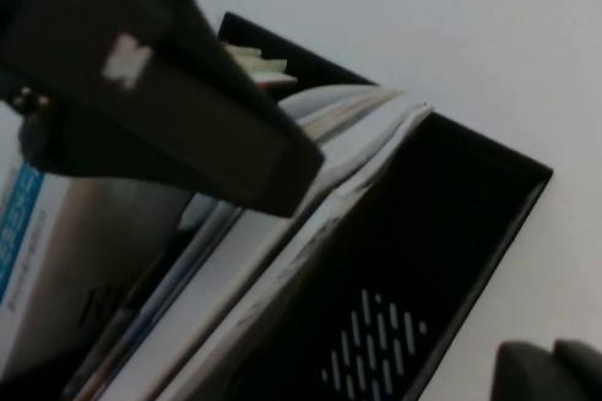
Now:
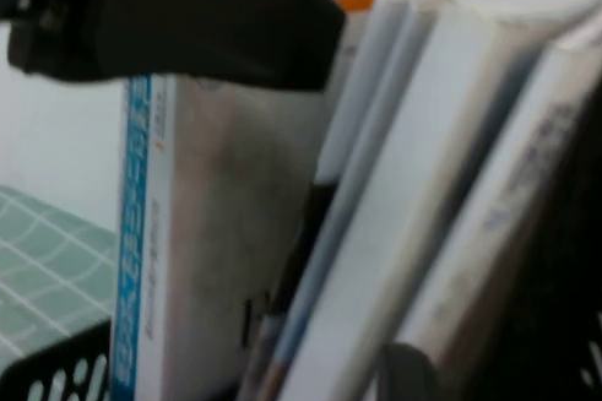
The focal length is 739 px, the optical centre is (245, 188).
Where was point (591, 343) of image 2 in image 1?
[332, 352]
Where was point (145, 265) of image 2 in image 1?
[21, 255]
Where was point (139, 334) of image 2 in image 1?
[1, 305]
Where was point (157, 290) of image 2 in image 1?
[28, 276]
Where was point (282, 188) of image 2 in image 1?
[138, 210]
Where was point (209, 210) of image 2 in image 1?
[82, 222]
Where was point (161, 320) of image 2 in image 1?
[26, 299]
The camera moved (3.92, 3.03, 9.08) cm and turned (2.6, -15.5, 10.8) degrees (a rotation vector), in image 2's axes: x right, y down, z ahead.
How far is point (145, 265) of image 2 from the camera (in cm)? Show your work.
Match in image 1: (21, 255)
Lens distortion: small
With the camera's turn undone = (21, 255) rotated by (-2.6, 15.5, -10.8) degrees = (244, 307)
Disparity in x = 244 - 145 = 99 px
Pixels from centre = 244 - 245 = -1 px
Depth = (focal length · move right - pixels from centre · move ahead) / disparity = (739 · 3.92 - (-1) · 9.08) / 99 = (2896.88 - (-9.08)) / 99 = 2905.96 / 99 = 29.4 cm
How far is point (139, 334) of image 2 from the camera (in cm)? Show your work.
Match in image 1: (1, 305)
Lens distortion: small
With the camera's turn undone = (1, 305) rotated by (-2.6, 15.5, -10.8) degrees = (235, 357)
Disparity in x = 235 - 139 = 96 px
Pixels from centre = 235 - 245 = -10 px
Depth = (focal length · move right - pixels from centre · move ahead) / disparity = (739 · 3.92 - (-10) · 9.08) / 96 = (2896.88 - (-90.8)) / 96 = 2987.68 / 96 = 31.1 cm
